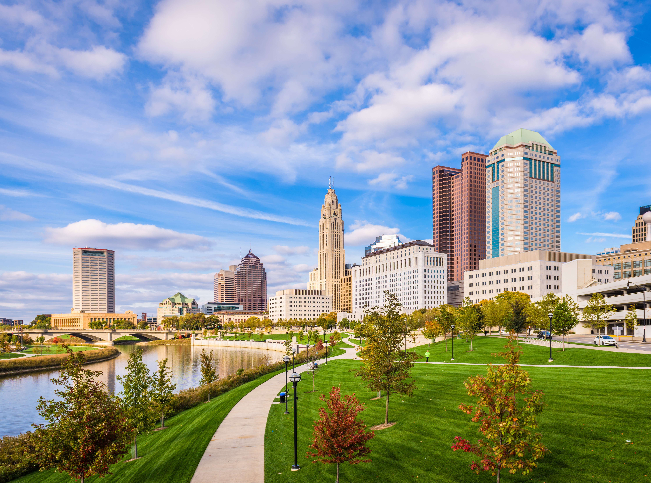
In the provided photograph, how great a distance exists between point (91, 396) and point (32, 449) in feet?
50.8

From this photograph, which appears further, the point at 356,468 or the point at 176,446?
the point at 176,446

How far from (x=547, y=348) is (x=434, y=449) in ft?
121

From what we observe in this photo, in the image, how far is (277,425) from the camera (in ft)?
94.8

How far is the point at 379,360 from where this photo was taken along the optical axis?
28562mm

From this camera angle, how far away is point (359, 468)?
20.7m

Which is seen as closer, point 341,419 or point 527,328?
point 341,419

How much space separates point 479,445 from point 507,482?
201 centimetres

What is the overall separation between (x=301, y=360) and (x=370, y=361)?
148 ft

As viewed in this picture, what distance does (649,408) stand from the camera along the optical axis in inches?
834

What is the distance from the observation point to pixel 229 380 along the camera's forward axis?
5434 centimetres

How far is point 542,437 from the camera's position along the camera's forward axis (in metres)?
18.9

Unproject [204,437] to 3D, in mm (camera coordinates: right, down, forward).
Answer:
(-7556, 12237, 26922)

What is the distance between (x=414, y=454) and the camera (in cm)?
2088

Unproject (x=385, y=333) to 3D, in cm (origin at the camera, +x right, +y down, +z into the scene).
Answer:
(420, 639, 2992)

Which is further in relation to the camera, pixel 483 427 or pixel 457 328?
pixel 457 328

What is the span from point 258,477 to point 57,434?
9139 mm

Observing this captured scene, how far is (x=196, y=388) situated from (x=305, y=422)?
83.0 feet

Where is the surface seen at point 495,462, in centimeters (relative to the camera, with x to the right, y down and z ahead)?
(636, 823, 1603)

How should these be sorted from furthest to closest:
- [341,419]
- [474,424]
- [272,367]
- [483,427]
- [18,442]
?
1. [272,367]
2. [18,442]
3. [474,424]
4. [341,419]
5. [483,427]

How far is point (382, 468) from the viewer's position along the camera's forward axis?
20.2 meters

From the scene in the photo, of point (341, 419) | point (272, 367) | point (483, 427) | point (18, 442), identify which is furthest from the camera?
point (272, 367)

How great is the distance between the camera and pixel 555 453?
1866cm
